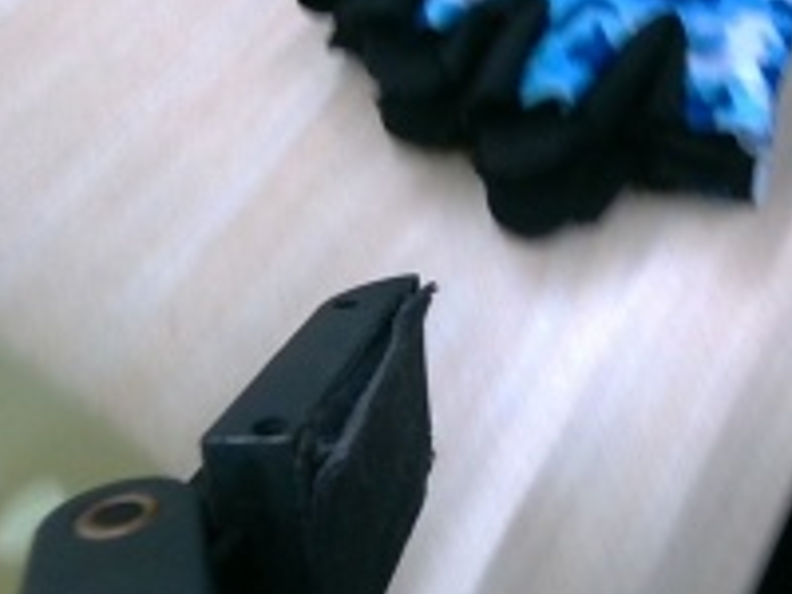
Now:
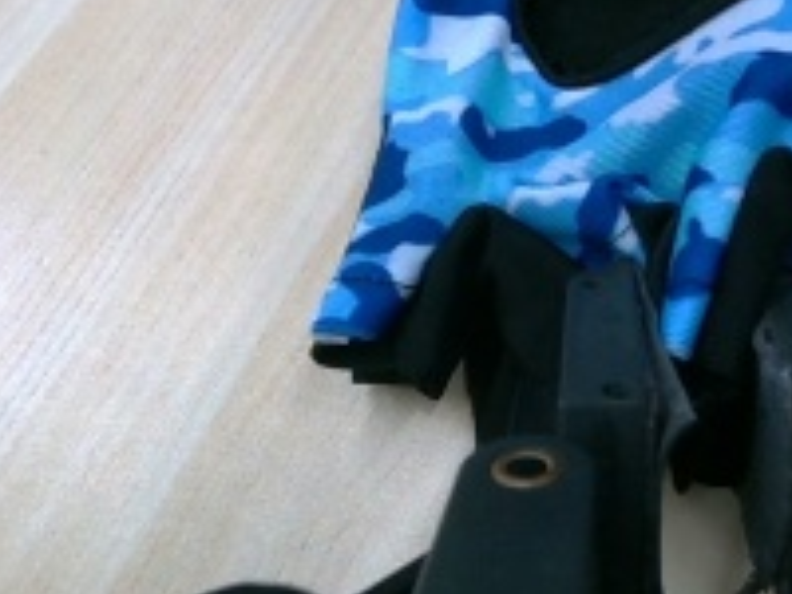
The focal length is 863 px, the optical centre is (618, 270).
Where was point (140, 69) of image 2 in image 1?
out of view
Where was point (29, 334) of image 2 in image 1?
[142, 77]
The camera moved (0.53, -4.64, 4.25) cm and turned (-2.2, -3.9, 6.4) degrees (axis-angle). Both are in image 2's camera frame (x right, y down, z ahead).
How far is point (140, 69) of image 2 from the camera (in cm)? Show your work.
Same point in image 1: out of view, so can't triangulate
Depth by eye ~ 16.1 cm
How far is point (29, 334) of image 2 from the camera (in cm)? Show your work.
Same point in image 1: (142, 77)
Lens distortion: small
Without the rotation = (142, 77) rotated by (2.2, 3.9, -6.4) degrees = (193, 99)
Parallax in y = 99 - 334 = -235 px
Pixels from centre = 99 - 270 = -171 px
Depth = (focal length * move down - pixels from centre * move ahead) / parallax = (863 * (-4.64) - (-171) * 4.25) / (-235) = (-4004.32 - (-726.75)) / (-235) = -3277.57 / (-235) = 13.9 cm
